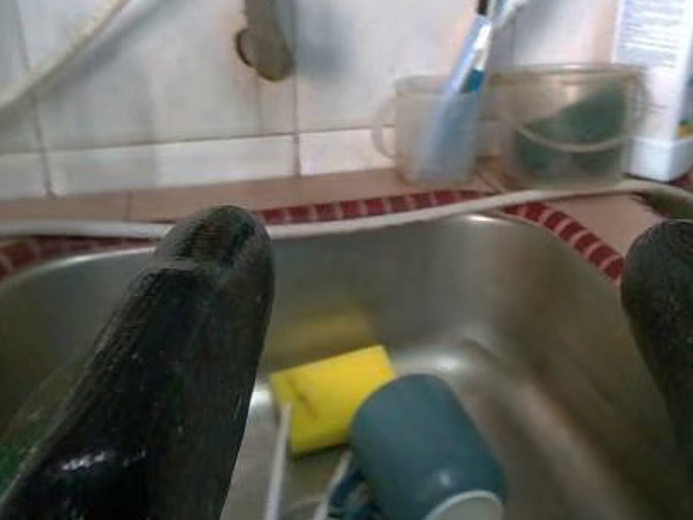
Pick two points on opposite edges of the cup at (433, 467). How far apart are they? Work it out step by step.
Actual size ≈ 7.6 cm
Opposite edges: (373, 497), (485, 442)
Apparent size = sqrt((485 - 373)^2 + (497 - 442)^2) = 125 px
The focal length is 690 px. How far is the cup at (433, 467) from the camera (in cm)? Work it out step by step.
Depth = focal length * actual size / apparent size = 690 * 7.6 / 125 = 42.0 cm
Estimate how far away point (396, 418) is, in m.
0.44
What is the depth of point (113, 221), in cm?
49.3
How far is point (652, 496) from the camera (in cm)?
41.9
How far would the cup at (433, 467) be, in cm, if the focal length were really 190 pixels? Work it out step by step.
Depth = focal length * actual size / apparent size = 190 * 7.6 / 125 = 11.6 cm
